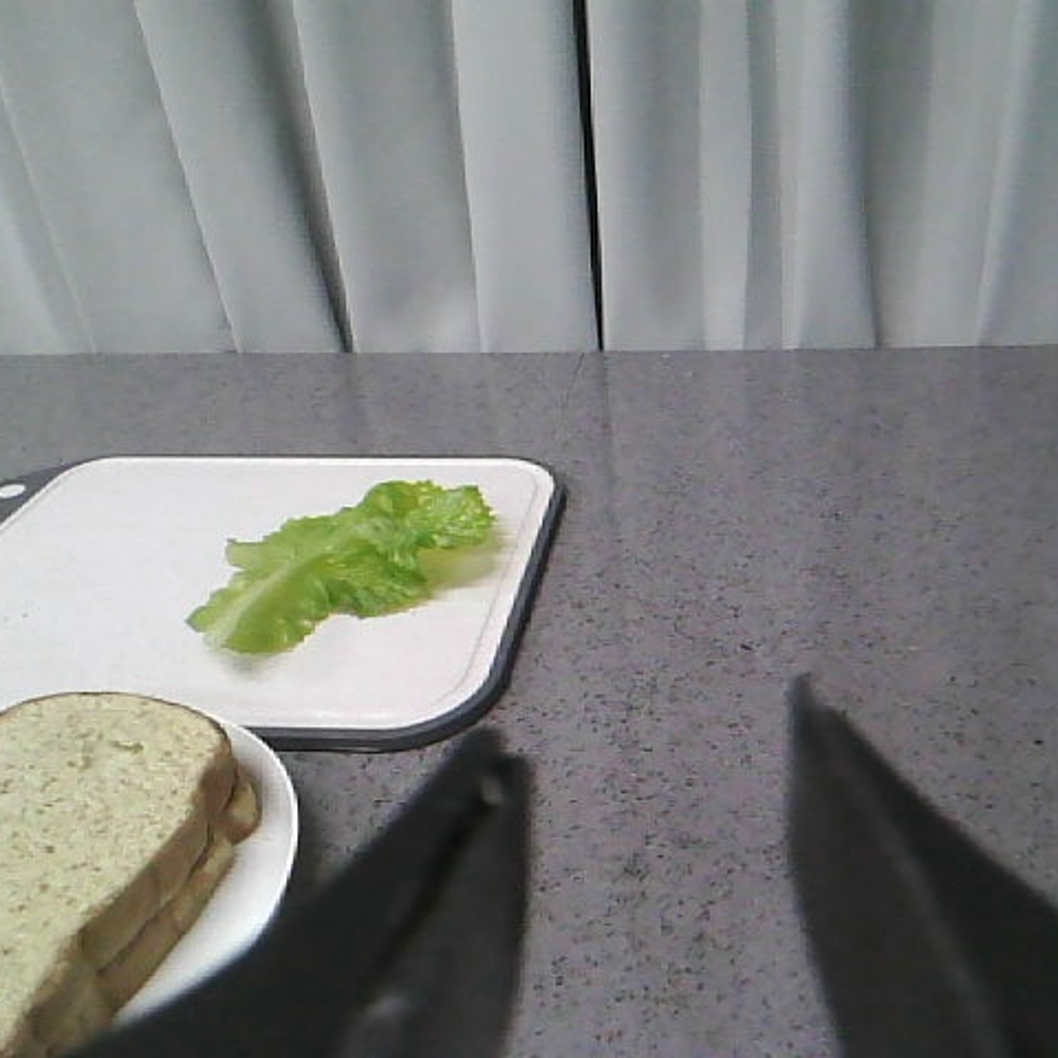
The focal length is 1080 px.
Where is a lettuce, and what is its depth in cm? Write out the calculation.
Position in the image: (342, 563)
Edges: (193, 625), (490, 508)
Size in pixels = √((490 − 193)² + (625 − 508)²) = 319 px
Physical size ≈ 15.0 cm
Depth = focal length × physical size / size in pixels = 1080 × 15.0 / 319 = 50.8 cm
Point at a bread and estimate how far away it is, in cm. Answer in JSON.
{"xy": [56, 827], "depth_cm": 32.8}
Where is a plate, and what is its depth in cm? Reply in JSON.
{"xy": [254, 871], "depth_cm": 37.4}
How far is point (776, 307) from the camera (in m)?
0.790
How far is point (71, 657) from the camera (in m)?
0.496
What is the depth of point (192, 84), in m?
0.728
